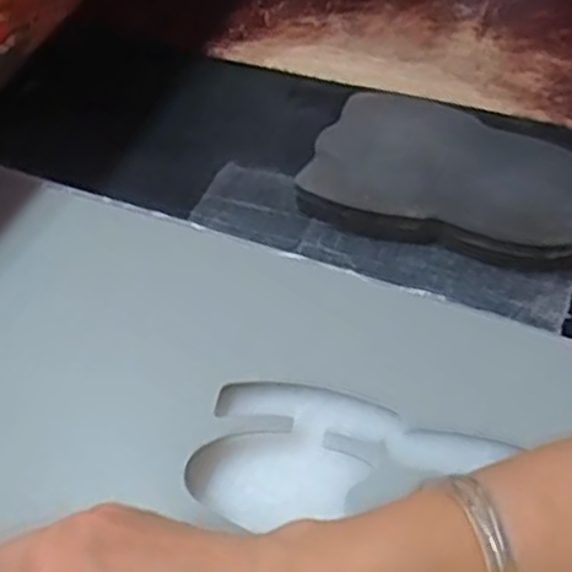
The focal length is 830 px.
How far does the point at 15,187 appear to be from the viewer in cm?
51.1

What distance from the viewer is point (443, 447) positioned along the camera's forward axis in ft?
1.269

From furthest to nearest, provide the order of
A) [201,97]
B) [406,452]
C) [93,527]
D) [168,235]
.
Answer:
[201,97]
[168,235]
[406,452]
[93,527]

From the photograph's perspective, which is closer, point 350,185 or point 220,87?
point 350,185

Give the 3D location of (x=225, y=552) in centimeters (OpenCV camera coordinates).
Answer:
(-2.0, 8.6, 26.5)

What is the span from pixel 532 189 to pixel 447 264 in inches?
2.66

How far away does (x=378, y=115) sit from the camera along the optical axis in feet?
1.861

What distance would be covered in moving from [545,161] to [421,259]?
0.339 ft

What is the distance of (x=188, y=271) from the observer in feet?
1.564

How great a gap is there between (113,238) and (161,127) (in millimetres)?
166

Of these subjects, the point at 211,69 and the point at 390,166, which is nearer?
the point at 390,166

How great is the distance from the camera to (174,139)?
61.3 centimetres

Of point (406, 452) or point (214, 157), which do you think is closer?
point (406, 452)

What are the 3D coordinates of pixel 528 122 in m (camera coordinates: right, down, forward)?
(0.171, -0.116, 0.590)

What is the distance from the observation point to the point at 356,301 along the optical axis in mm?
446

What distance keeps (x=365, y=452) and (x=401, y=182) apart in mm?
194

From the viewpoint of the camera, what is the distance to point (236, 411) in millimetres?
389

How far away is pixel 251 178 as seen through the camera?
562mm

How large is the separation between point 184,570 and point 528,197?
1.096ft

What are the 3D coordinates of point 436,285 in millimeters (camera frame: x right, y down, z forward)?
(90, 0, 499)

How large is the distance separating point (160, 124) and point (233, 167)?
9.5cm

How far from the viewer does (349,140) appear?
1.776 feet

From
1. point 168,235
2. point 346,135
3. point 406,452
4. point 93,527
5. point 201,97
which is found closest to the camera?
point 93,527
